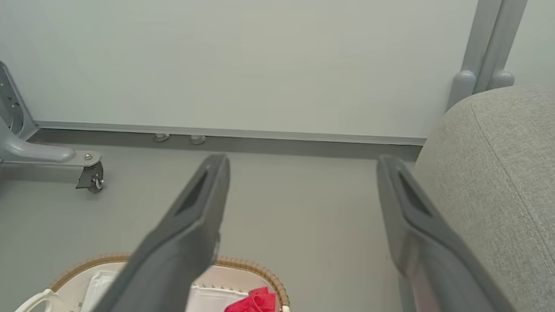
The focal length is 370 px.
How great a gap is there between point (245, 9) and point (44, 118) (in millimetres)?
580

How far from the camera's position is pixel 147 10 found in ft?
2.340

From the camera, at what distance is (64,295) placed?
0.461 metres

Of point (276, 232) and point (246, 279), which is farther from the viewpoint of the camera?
point (276, 232)

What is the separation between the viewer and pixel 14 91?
2.859 feet

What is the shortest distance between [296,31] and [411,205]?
0.652 meters

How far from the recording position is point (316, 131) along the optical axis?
0.810 meters

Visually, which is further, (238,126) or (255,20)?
(238,126)

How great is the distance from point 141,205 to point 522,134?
690 millimetres

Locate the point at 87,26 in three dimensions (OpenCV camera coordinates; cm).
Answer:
(-37.7, -25.9, 74.9)

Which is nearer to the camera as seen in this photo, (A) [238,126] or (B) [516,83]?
(B) [516,83]

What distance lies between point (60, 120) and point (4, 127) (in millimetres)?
132

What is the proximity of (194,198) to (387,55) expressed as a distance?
0.669 m

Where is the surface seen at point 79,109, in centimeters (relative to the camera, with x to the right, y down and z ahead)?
(-45.8, -10.7, 87.4)

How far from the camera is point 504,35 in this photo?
0.637 meters

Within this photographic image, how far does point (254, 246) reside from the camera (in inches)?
26.69

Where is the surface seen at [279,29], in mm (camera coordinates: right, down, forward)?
(4, -237, 694)

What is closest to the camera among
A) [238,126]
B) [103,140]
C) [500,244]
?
[500,244]

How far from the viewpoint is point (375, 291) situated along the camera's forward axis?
1.914 feet

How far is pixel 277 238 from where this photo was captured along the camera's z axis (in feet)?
2.261

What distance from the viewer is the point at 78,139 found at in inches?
38.80

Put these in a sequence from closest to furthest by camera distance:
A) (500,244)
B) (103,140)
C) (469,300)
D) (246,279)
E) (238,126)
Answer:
(469,300) → (500,244) → (246,279) → (238,126) → (103,140)

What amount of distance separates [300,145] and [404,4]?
40.6 centimetres
